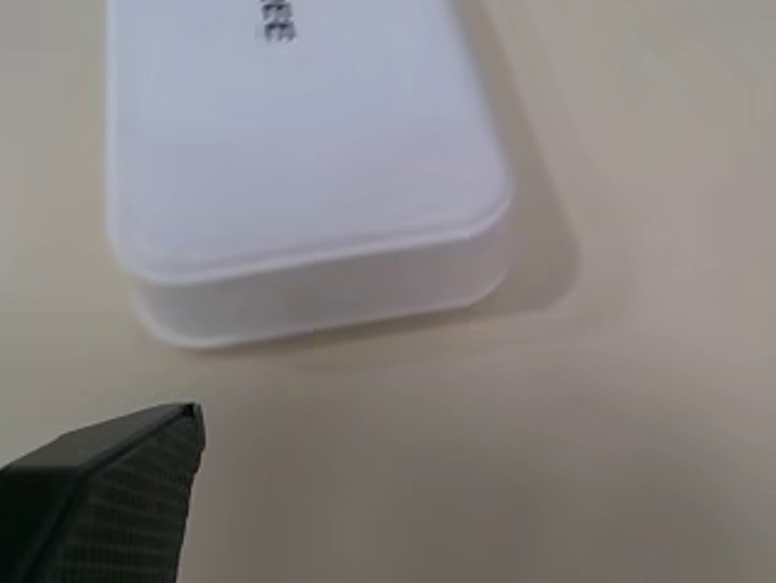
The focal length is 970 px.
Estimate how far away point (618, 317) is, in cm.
17.3
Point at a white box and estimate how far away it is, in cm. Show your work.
Location: (309, 170)
Opposite edges: (108, 100), (463, 43)
Span in the image = sqrt((463 - 108)**2 + (100 - 43)**2) = 360 px
Real span ~ 6.6 cm
Distance = focal length * real span / span in the image = 970 * 6.6 / 360 = 17.8 cm
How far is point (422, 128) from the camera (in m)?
0.168
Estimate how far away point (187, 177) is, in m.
0.162
